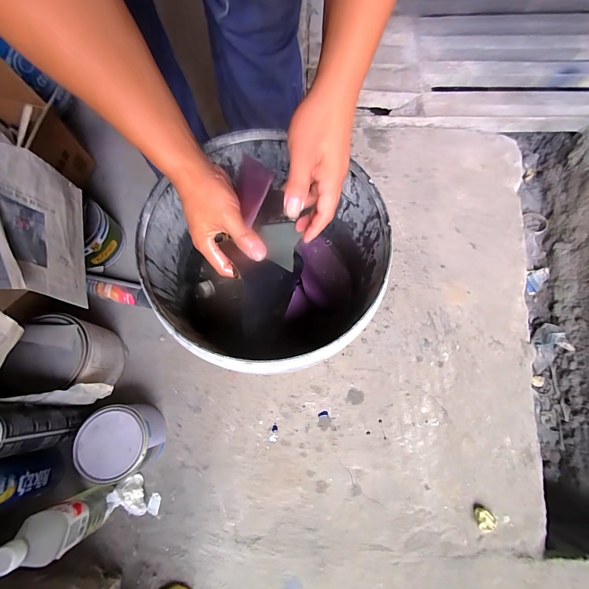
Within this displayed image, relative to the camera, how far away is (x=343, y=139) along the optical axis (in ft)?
0.89

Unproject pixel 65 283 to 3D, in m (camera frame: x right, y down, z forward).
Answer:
(-0.389, -0.017, 0.477)

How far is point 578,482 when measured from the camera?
0.71 meters

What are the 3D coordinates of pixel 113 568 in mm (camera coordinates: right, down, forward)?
(-345, 525, 507)

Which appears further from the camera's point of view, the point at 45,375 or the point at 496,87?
the point at 496,87

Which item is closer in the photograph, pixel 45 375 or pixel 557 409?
pixel 45 375

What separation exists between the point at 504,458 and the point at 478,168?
2.595ft

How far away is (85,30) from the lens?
232mm

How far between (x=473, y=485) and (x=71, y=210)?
38.99 inches

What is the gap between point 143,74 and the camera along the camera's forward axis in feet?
0.85

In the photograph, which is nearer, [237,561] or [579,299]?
[237,561]

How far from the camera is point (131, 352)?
25.47 inches

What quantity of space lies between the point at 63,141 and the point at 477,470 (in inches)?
49.62

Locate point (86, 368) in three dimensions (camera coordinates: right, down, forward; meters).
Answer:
(-0.392, 0.142, 0.521)

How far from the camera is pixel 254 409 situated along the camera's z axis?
2.023 ft

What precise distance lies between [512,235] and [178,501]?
3.486 ft

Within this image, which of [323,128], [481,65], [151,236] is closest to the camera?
[323,128]

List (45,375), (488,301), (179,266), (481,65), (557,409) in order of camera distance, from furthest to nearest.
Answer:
(481,65) → (557,409) → (488,301) → (45,375) → (179,266)

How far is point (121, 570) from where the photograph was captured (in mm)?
509

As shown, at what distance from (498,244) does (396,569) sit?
81.8cm

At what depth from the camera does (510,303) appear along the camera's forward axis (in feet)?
2.42

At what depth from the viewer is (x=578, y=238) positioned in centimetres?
88.1

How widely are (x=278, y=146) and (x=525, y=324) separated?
29.81 inches
